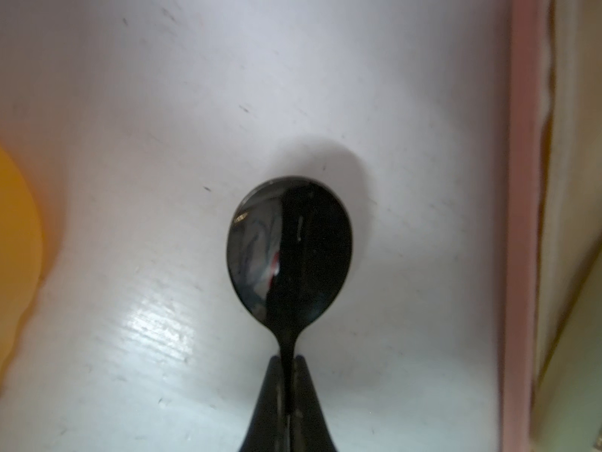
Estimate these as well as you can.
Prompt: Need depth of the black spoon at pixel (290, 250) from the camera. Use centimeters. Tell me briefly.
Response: The black spoon at pixel (290, 250) sits 8.0 centimeters from the camera.

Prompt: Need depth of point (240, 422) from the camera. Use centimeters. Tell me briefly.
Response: Point (240, 422) sits 9.6 centimeters from the camera.

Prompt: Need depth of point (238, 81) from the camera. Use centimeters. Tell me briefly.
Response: Point (238, 81) sits 7.6 centimeters from the camera.

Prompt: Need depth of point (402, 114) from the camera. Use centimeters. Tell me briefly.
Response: Point (402, 114) sits 8.8 centimeters from the camera.

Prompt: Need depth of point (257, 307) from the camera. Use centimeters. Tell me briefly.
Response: Point (257, 307) sits 8.0 centimeters from the camera.

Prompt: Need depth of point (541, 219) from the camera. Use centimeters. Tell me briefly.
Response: Point (541, 219) sits 10.5 centimeters from the camera.

